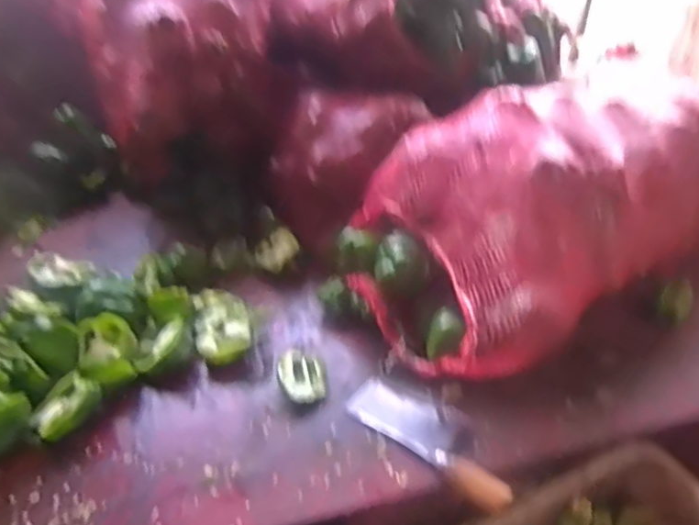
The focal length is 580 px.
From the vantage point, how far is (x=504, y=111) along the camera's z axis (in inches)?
36.19

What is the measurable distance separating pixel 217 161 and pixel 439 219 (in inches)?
28.75

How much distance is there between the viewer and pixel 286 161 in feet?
4.144

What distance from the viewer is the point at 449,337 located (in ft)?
2.762

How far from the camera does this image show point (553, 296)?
2.527 ft

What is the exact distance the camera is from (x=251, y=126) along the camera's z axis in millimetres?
1470

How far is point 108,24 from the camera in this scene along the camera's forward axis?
1357 millimetres

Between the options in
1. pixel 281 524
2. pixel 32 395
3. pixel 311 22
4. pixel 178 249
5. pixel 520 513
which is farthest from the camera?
pixel 311 22

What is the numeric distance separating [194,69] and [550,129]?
28.83 inches

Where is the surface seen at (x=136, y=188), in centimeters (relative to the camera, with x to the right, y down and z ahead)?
(-57.8, -19.6, 160.9)

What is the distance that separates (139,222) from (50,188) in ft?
1.463

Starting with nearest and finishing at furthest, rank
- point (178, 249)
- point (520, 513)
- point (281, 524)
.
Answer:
point (281, 524) → point (520, 513) → point (178, 249)

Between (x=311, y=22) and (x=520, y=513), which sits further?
(x=311, y=22)

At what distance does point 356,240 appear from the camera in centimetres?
98.2

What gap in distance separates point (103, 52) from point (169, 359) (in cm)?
78.2

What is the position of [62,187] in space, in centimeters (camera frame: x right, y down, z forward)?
(-83.3, -21.3, 173.0)

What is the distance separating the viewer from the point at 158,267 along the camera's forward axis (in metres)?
1.122

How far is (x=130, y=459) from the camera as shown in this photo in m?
0.796

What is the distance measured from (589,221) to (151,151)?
1.165 m

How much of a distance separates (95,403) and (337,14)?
0.884 metres

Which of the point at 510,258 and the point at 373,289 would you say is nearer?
the point at 510,258

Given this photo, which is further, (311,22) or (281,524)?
(311,22)

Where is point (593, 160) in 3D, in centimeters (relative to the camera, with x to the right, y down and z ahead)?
(35.2, -14.5, 83.8)
